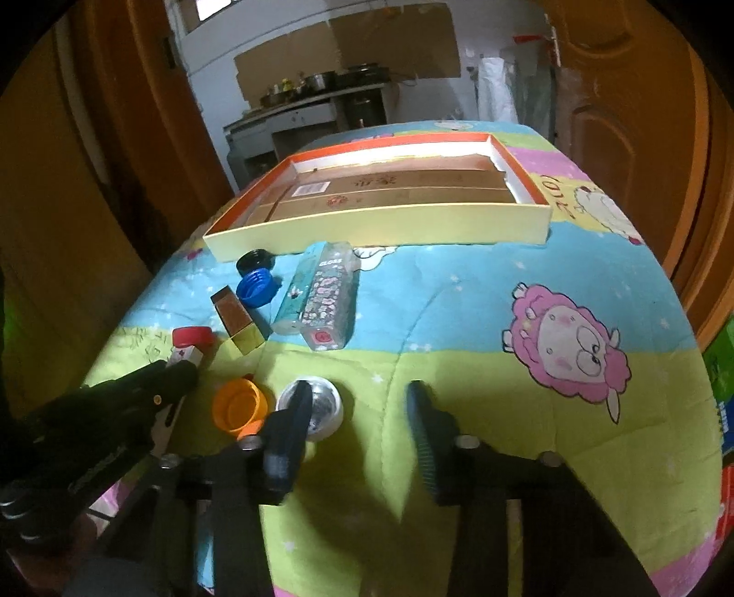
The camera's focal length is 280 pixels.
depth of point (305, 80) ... 139.0 centimetres
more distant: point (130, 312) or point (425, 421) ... point (130, 312)
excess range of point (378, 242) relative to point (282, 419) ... 12.0 centimetres
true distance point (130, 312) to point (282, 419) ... 28.4 centimetres
